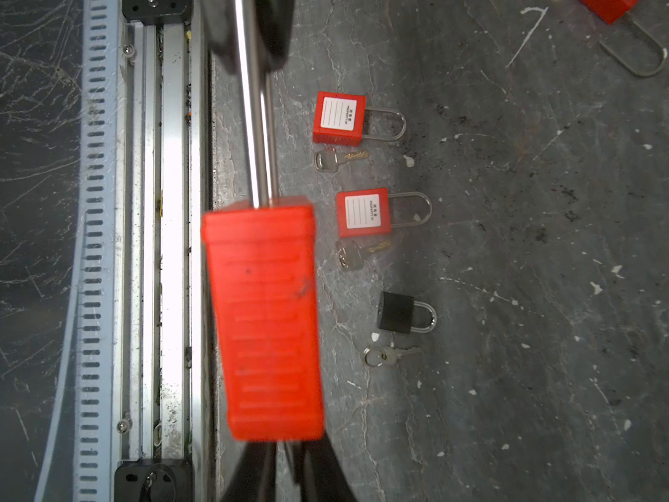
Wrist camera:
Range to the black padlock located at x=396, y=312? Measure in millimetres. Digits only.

267

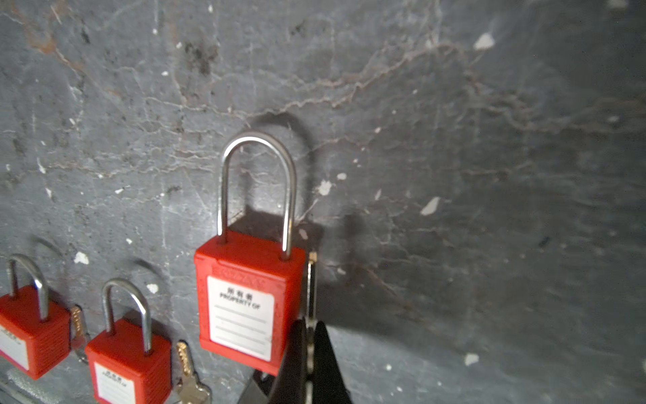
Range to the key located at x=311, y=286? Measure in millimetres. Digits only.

95

